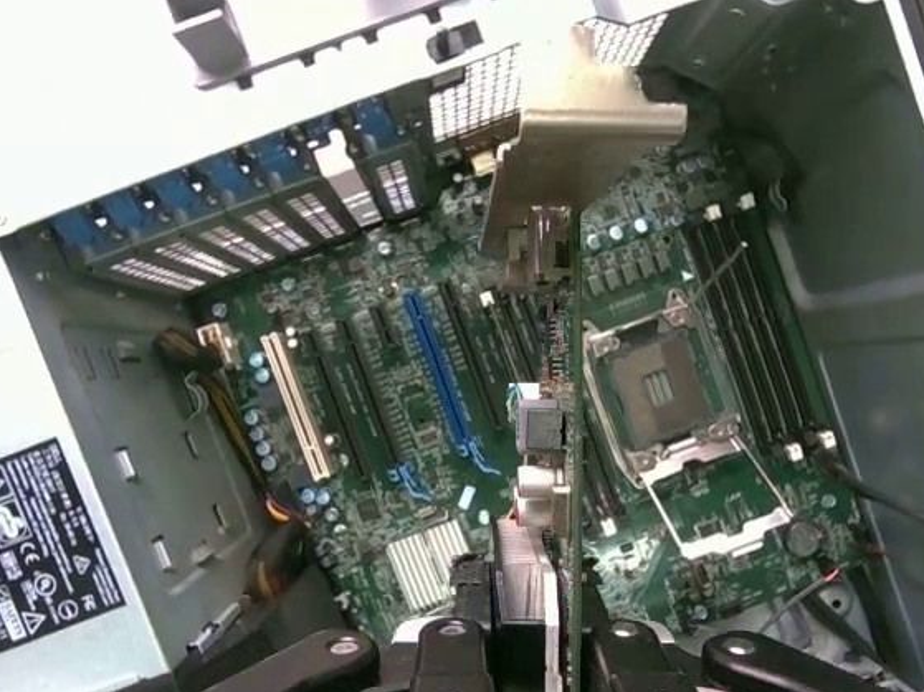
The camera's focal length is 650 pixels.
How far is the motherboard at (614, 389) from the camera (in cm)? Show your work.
True size ~ 30.9 cm
Opposite edges: (294, 495), (798, 329)
Size in the image = sqrt((798 - 294)**2 + (495 - 329)**2) = 531 px
Distance = focal length * true size / size in the image = 650 * 30.9 / 531 = 37.8 cm
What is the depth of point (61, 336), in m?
0.24
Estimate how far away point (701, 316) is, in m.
0.38
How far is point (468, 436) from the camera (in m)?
0.37
